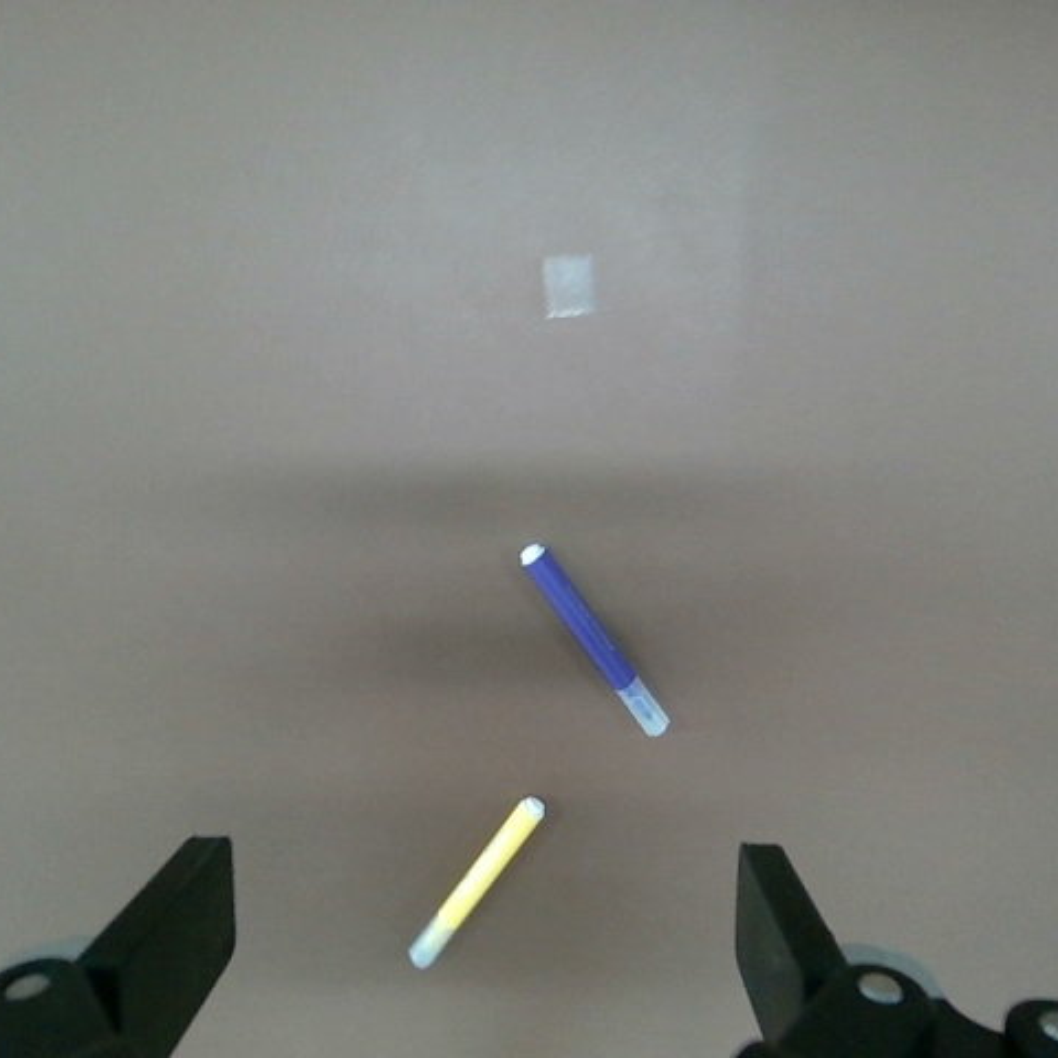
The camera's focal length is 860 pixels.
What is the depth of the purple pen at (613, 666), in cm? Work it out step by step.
Real size ≈ 13.6 cm
Edges: (528, 548), (660, 732)
Size in the image = √((660 - 528)² + (732 - 548)²) = 226 px
Depth = focal length · real size / size in the image = 860 · 13.6 / 226 = 51.8 cm
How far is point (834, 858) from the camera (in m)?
0.526
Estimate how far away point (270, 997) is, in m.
0.552
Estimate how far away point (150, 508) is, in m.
0.475
